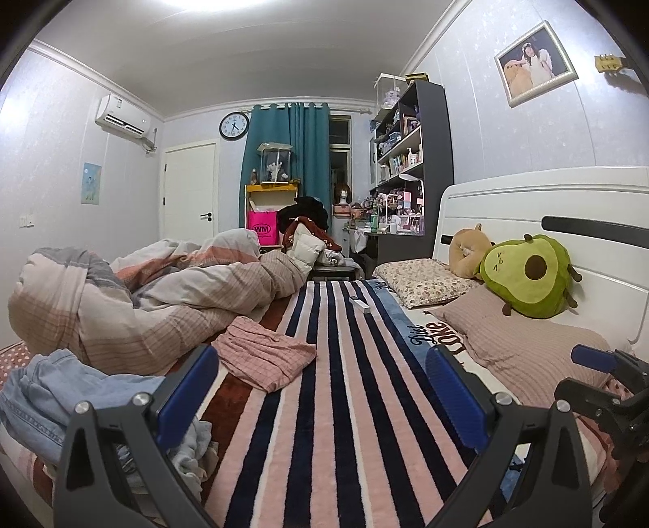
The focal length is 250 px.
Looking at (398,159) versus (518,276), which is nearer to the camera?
(518,276)

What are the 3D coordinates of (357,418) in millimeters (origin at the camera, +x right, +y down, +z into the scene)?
(65, 272, 405)

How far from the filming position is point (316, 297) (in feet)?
3.817

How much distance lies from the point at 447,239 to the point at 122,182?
3.387 m

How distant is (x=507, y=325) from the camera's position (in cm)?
56.4

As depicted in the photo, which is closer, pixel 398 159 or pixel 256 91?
pixel 398 159

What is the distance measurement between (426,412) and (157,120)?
4.209 m

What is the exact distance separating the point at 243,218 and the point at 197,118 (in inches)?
69.58

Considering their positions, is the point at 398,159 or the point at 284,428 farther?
the point at 398,159

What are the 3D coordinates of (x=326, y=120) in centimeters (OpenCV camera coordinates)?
(4.5, -197.2, 279.9)

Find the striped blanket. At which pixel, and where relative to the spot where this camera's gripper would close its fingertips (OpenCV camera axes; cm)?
(345, 386), offset (5.0, 21.8, 38.1)

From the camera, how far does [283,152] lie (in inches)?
107.94

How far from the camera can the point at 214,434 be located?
333mm

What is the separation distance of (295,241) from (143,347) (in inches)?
70.91

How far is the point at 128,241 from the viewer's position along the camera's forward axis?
7.691ft

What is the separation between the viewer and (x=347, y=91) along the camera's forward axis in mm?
2588

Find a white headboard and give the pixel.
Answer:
(527, 203)

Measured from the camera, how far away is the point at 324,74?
222.4 centimetres

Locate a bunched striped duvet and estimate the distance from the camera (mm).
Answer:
(142,301), 564 mm

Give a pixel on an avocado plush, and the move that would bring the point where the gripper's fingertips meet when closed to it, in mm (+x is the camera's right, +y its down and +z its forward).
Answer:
[531, 276], offset (673, -22, 458)

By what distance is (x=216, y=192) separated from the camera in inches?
119.02

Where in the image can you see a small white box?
(360,304)
